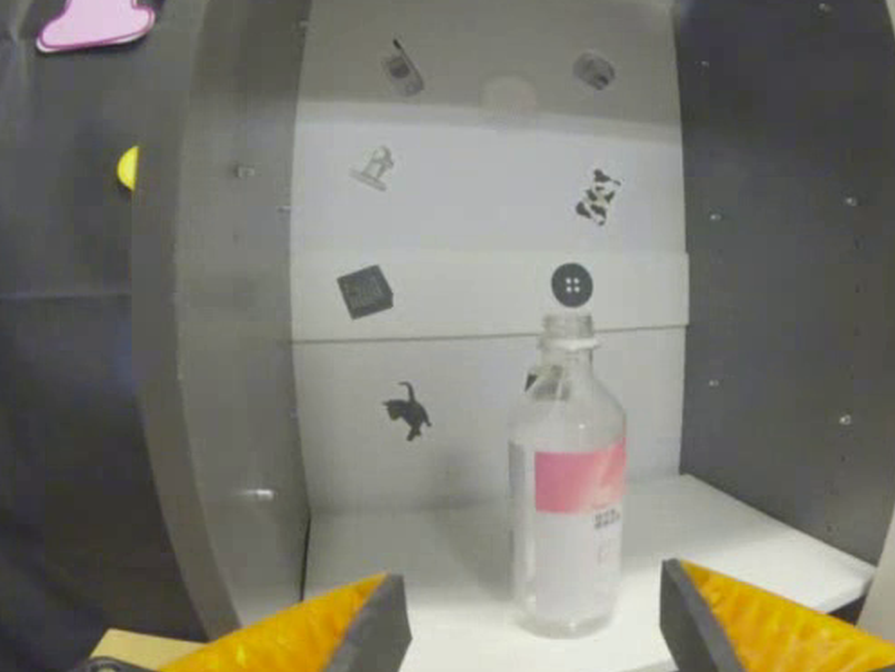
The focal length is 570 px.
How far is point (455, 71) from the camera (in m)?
0.481
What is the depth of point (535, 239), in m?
0.509
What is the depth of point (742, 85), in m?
0.453
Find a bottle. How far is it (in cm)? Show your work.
Pixel: (572, 416)
Edge pixels: (509, 474), (625, 474)
Apparent size = 625 - 509 = 116 px
Physical size ≈ 5.9 cm
Depth = focal length × physical size / apparent size = 570 × 5.9 / 116 = 29.0 cm
